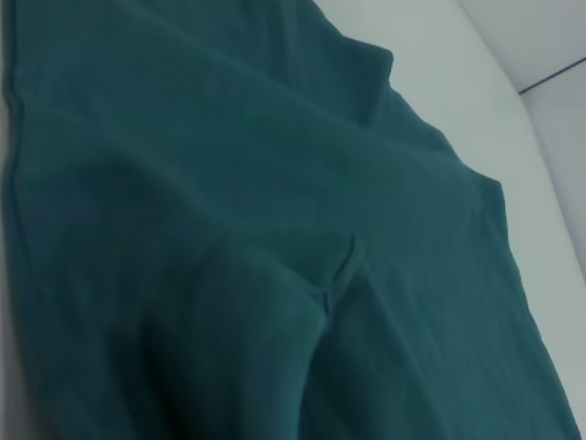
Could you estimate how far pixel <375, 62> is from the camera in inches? 21.8
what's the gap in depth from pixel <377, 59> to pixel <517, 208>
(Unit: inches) 11.5
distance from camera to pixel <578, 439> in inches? 24.5
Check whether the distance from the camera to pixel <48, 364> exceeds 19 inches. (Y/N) N
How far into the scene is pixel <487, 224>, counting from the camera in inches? 26.7
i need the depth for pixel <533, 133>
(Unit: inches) 43.8
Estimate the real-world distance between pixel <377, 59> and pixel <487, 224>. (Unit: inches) 7.4
